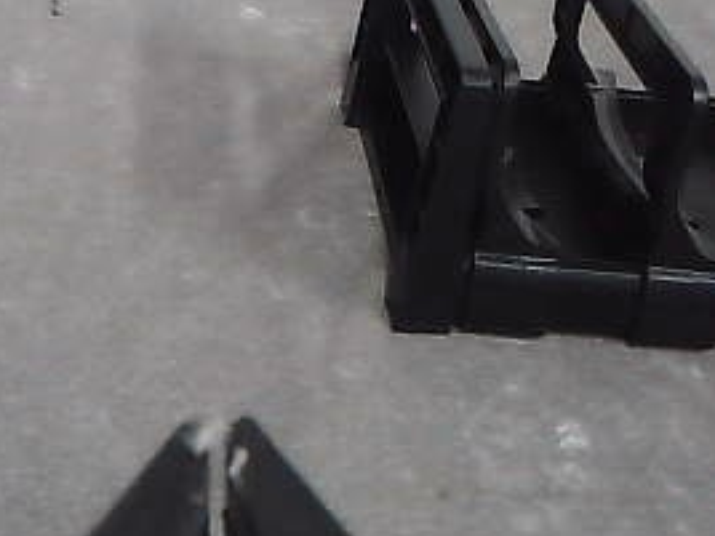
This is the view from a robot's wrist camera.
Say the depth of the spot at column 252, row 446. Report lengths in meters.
0.12 metres
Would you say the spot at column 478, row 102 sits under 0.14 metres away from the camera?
nope
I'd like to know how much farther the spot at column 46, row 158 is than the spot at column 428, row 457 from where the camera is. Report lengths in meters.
0.07 metres
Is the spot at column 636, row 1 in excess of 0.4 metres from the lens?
nope
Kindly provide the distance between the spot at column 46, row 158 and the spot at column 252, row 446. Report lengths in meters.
0.27 metres
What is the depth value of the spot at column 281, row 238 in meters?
0.36 metres
